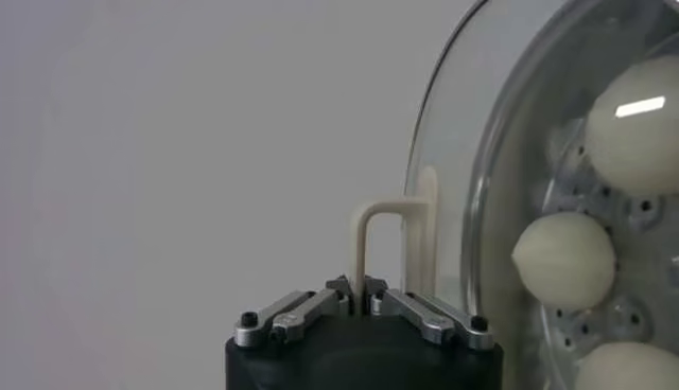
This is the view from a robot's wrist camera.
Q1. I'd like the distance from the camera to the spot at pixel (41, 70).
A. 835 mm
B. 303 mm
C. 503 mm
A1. C. 503 mm

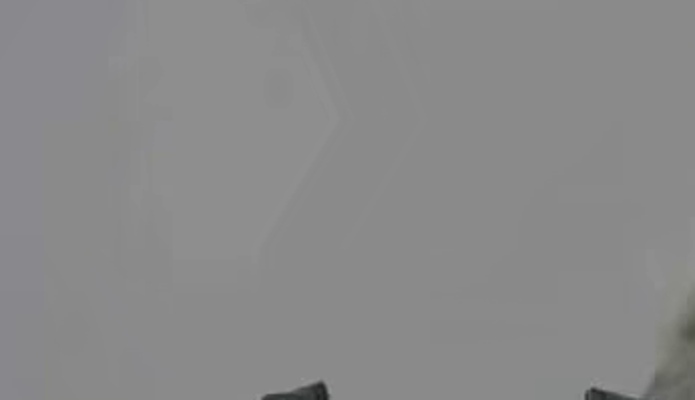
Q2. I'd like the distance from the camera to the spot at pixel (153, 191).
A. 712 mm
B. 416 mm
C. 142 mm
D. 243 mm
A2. A. 712 mm

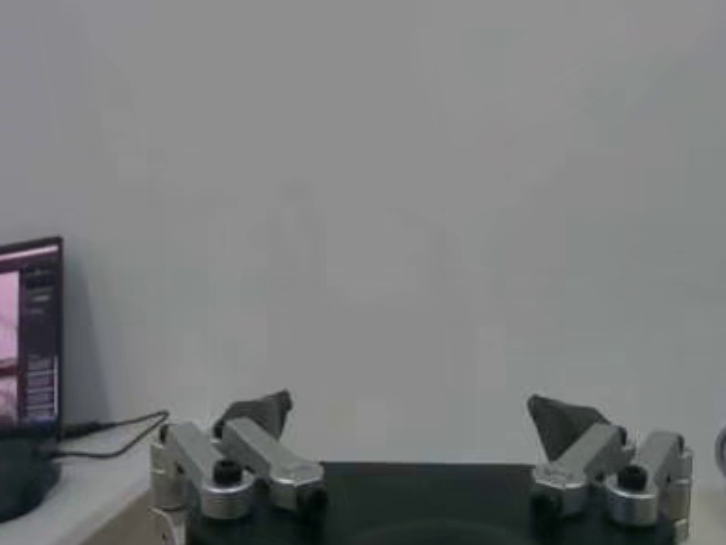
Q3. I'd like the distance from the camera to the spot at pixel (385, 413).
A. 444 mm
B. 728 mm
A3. B. 728 mm

